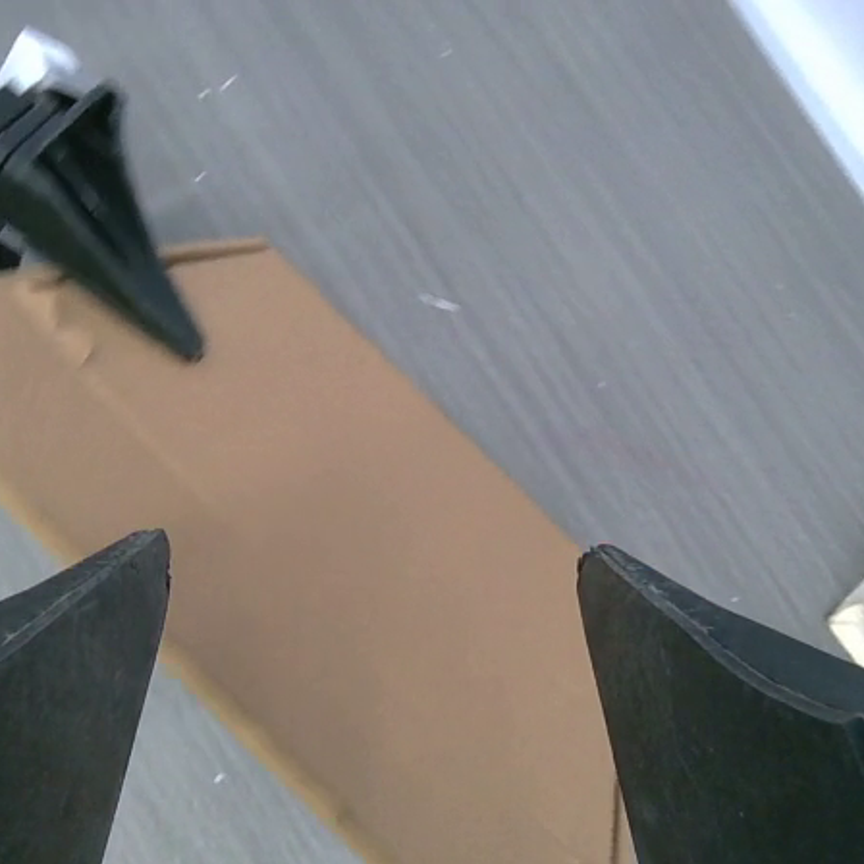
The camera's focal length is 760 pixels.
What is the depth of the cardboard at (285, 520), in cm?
24.6
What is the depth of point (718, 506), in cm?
46.9
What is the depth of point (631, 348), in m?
0.48
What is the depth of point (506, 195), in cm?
48.0
